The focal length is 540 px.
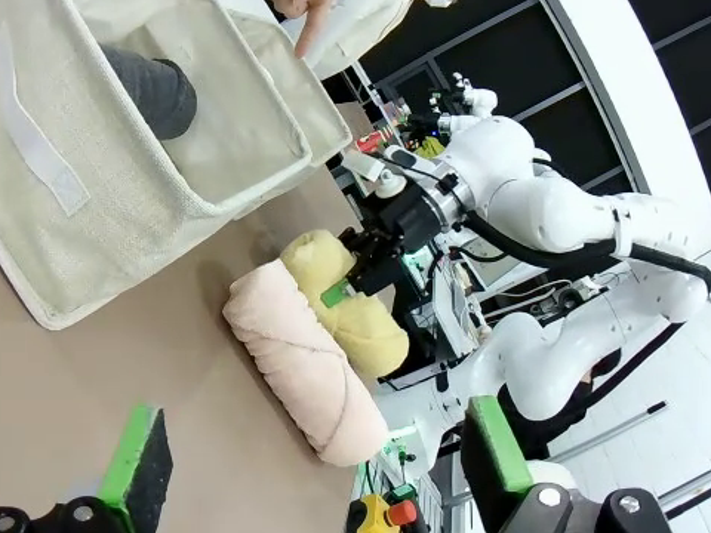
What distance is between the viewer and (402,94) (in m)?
4.521

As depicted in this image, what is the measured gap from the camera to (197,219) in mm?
271

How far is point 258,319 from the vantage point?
1.536 feet

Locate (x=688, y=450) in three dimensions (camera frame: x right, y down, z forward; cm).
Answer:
(188.3, 101.7, 249.8)

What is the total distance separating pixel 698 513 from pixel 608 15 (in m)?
3.703

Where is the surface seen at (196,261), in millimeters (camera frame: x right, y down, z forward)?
(-149, -5, 491)

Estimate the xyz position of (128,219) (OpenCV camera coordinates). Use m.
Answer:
(-0.119, -0.025, 0.264)

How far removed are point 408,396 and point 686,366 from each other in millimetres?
2985

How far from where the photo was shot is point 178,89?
1.452 feet

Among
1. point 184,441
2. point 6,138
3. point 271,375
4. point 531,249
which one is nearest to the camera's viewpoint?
point 6,138

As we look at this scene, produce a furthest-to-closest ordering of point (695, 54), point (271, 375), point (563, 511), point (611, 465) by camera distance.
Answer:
point (695, 54), point (611, 465), point (271, 375), point (563, 511)

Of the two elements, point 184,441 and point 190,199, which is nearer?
point 190,199

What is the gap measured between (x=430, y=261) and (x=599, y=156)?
295.6cm

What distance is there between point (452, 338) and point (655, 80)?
3.293 m

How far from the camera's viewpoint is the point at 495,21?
4.140 m

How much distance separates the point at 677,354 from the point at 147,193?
388.6 centimetres

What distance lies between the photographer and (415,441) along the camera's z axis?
103.4 centimetres

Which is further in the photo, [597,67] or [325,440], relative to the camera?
[597,67]

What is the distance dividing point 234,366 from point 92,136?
10.73 inches

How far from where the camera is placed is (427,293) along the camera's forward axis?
2188mm

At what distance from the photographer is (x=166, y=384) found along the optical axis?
0.372m

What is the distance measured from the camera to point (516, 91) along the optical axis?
432.6 centimetres
